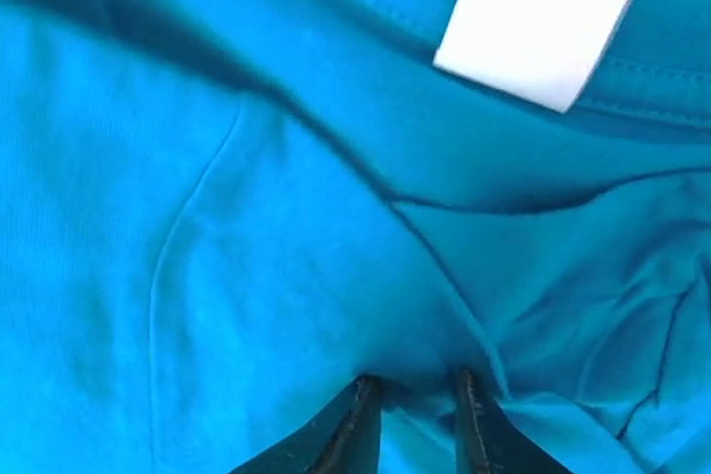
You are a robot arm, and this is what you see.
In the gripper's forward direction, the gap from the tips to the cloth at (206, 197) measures 2.5 cm.
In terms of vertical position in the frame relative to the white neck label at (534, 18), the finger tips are further down.
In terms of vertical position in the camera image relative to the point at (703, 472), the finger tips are further up.
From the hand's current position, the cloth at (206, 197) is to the left.
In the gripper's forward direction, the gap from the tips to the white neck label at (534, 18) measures 2.9 cm.
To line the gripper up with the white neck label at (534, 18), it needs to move 2.2 cm right.
